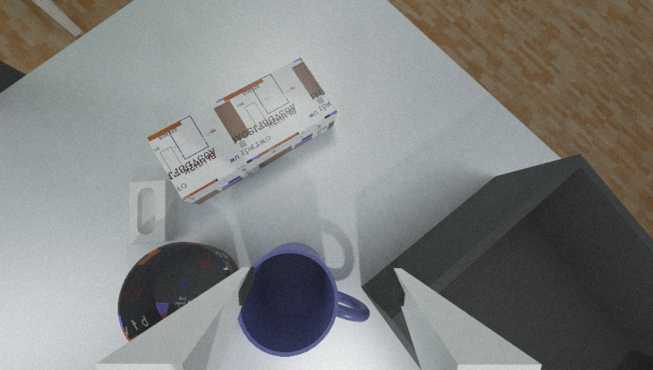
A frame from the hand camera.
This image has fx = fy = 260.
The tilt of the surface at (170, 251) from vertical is 8 degrees.
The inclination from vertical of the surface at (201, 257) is 90 degrees.
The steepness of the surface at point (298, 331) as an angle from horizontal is 90 degrees.
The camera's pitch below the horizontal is 79 degrees.
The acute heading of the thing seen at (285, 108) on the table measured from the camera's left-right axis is 33 degrees.
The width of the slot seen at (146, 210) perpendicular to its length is 1.8 cm.
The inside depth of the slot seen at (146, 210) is 0.8 cm.
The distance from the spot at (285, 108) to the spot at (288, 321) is 21.6 cm.
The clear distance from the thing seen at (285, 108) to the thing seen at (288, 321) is 8.6 cm.
